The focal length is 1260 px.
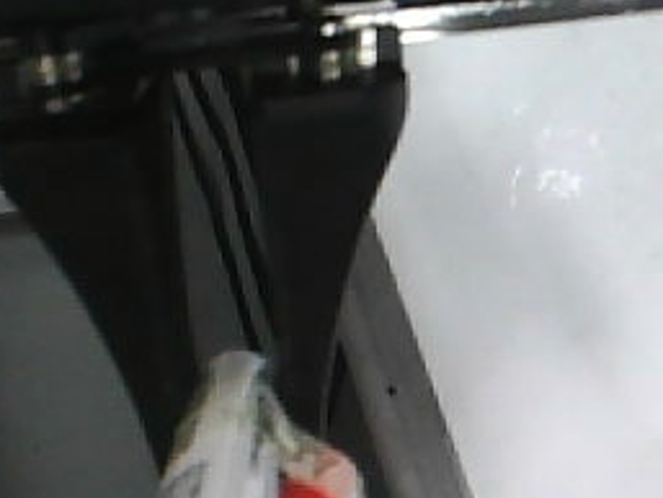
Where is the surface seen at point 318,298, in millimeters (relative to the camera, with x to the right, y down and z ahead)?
(-2, 8, 198)

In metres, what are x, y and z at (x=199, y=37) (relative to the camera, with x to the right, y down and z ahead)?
(-0.018, -0.029, 0.177)

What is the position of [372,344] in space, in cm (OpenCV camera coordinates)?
(1.1, 2.5, 33.0)

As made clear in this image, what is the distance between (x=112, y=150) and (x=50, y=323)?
3.765 feet

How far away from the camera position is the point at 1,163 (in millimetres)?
180

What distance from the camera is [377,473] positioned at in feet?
1.044

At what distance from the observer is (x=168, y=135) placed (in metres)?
0.191

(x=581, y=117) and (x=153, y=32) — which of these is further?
(x=581, y=117)

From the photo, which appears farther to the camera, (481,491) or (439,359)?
(439,359)

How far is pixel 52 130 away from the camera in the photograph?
0.587 feet

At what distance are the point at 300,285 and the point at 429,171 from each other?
157 millimetres

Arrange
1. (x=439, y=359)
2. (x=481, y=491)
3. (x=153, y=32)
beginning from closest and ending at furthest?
(x=153, y=32), (x=481, y=491), (x=439, y=359)

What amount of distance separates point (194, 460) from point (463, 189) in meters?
0.188

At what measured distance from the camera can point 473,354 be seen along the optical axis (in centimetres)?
31.7

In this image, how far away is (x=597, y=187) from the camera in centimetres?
31.6

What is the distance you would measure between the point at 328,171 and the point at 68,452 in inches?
42.26

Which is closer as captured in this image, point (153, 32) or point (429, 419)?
point (153, 32)

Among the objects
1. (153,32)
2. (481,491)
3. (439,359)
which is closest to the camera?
(153,32)

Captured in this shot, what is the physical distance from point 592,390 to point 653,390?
0.049 feet

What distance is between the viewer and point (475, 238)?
1.084 feet

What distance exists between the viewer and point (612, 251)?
307 millimetres

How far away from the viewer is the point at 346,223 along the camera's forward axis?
19.3cm

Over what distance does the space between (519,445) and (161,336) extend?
0.132 m
